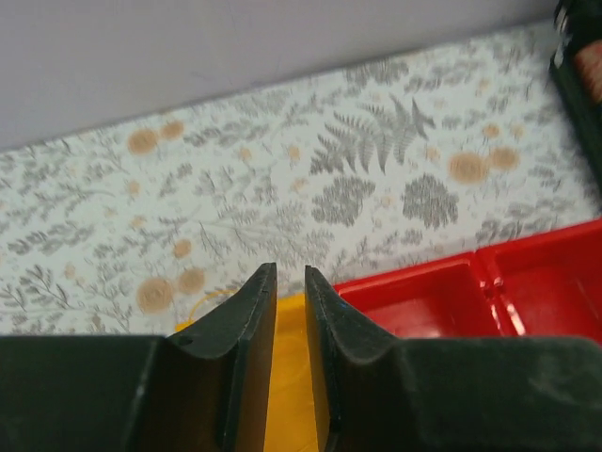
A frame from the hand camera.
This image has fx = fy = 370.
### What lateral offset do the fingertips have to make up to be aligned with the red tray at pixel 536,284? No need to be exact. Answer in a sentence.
Centering the tool tip on the red tray at pixel 536,284 calls for a sideways translation of 226 mm right.

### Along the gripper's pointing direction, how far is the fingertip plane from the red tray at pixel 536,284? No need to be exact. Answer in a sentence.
The fingertips would draw even with the red tray at pixel 536,284 after a forward move of 97 mm.

